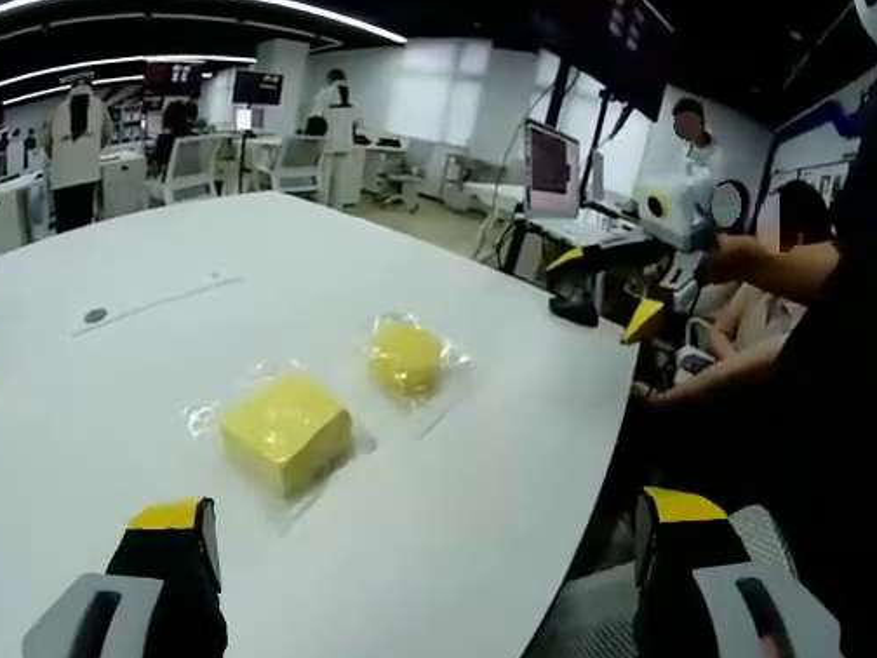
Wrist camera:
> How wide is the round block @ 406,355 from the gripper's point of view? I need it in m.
0.075 m
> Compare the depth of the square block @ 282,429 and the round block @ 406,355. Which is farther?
the round block
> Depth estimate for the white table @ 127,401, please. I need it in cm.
27.7 cm
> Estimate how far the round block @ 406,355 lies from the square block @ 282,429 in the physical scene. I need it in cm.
15.9 cm
